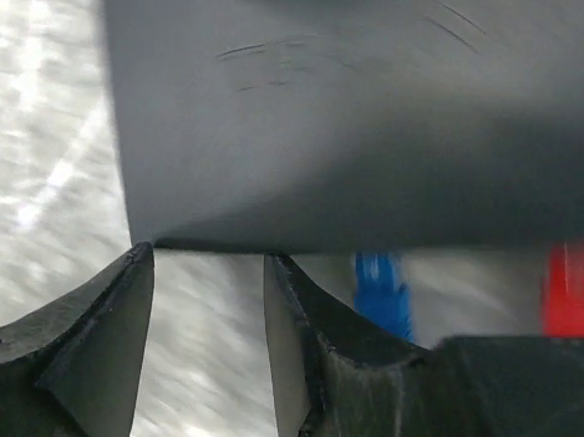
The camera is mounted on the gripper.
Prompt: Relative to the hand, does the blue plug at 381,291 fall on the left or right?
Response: right

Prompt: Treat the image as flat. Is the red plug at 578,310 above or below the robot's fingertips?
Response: below

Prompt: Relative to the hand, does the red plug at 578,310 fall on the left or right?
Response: right

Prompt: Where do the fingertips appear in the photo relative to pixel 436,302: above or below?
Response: above

